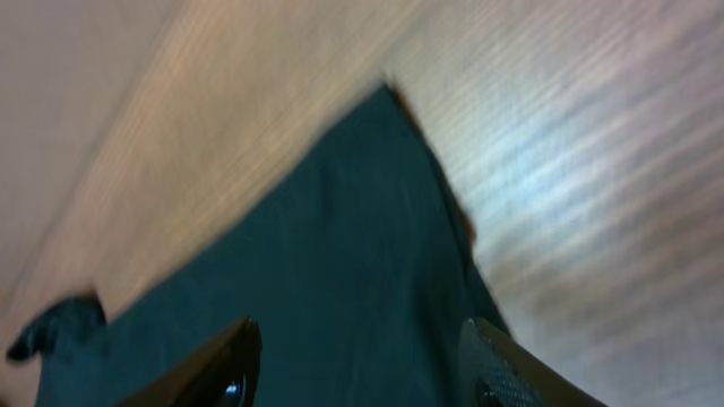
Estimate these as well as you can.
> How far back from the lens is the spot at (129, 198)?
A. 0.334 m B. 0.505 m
A. 0.334 m
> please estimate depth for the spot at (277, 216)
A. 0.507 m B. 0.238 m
B. 0.238 m
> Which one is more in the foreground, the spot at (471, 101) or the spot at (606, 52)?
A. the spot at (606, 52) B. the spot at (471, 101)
A. the spot at (606, 52)
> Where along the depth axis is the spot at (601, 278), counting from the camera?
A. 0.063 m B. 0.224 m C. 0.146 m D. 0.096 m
C. 0.146 m
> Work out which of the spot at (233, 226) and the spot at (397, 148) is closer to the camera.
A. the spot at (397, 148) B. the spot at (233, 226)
A. the spot at (397, 148)
